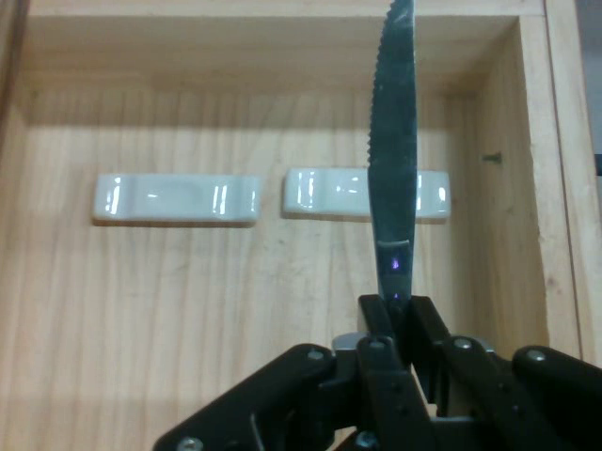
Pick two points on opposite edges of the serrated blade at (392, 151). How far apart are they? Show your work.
Real size ≈ 1.4 cm
Endpoints: (369, 151), (416, 151)
Apparent size = 416 - 369 = 47 px
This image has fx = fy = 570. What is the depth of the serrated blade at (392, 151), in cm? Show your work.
Distance from the camera = focal length * real size / apparent size = 570 * 1.4 / 47 = 17.0 cm
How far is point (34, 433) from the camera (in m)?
0.35
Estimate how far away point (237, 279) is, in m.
0.38
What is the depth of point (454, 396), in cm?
12.5
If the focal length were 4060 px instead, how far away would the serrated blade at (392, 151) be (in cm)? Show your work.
Distance from the camera = focal length * real size / apparent size = 4060 * 1.4 / 47 = 120.9 cm
